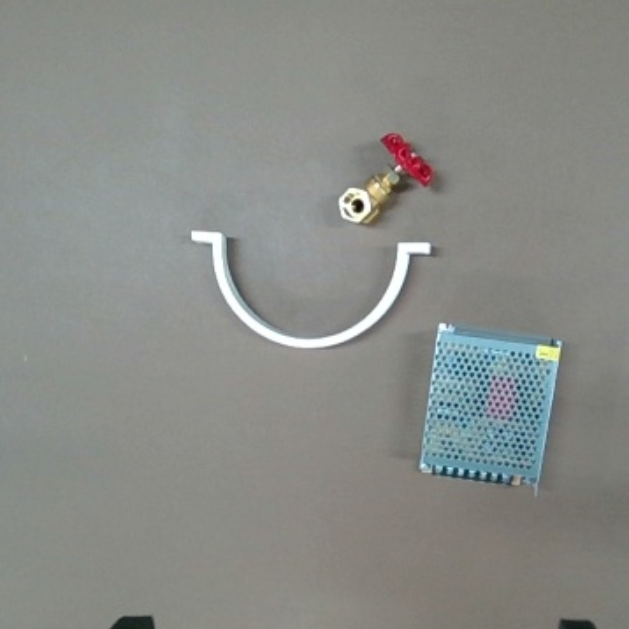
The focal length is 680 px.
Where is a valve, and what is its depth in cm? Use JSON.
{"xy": [361, 206], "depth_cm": 56.1}
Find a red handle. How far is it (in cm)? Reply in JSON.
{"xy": [406, 159], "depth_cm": 52.3}
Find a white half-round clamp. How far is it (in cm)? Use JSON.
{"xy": [211, 238], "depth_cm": 56.0}
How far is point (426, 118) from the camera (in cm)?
55.9
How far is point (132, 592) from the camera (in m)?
0.64
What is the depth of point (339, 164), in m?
0.57
